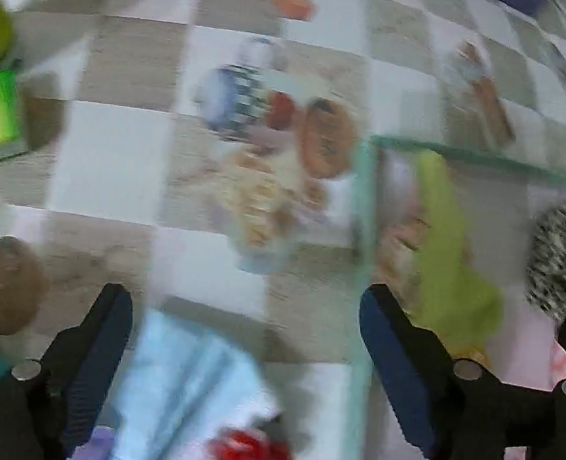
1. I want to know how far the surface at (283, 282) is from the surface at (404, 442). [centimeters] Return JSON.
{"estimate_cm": 12.7}
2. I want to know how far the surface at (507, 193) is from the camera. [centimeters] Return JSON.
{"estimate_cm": 26.7}
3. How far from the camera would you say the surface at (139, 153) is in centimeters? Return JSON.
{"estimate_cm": 20.6}
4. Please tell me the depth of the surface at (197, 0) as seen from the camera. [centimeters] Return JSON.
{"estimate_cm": 23.4}
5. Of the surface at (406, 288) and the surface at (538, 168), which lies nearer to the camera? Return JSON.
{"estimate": "surface at (406, 288)"}
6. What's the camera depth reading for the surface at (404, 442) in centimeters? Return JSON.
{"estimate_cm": 21.4}
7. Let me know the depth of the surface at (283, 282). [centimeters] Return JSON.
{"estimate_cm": 21.5}
